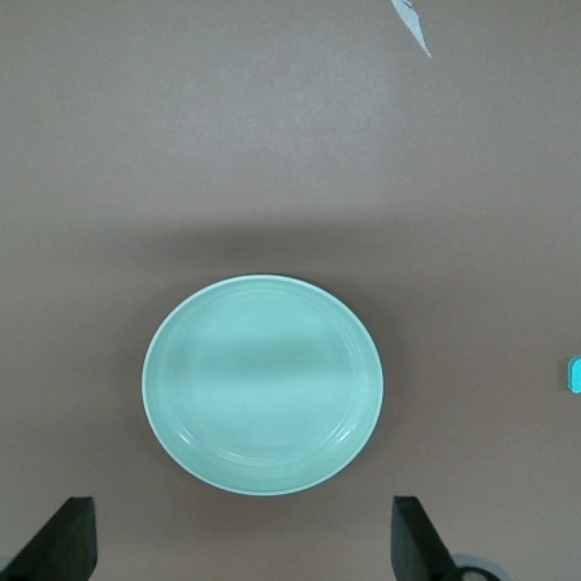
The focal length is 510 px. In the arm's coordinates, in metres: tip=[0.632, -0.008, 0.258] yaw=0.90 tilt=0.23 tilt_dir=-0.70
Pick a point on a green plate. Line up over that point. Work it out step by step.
Green plate: pixel (261, 385)
Where the gripper would land: (265, 295)
Error right in the image ≈ -0.005 m
Error up in the image ≈ -0.081 m
Image right, in the arm's axes = (cos(yaw), sin(yaw)) = (cos(0.90), sin(0.90)) = (0.622, 0.783)
Image up, in the arm's axes = (-sin(yaw), cos(yaw)) = (-0.783, 0.622)
Move = error right × image right + error up × image up = -0.005 × (0.622, 0.783) + (-0.081) × (-0.783, 0.622) = (0.060, -0.054) m
New position = tip + move = (0.632, -0.008) + (0.060, -0.054) = (0.692, -0.062) m
Length of the move = √(0.060² + (-0.054)²) = 0.081 m
Lined up to begin with (within 0.02 m)? 0.081 ≥ 0.02, so no
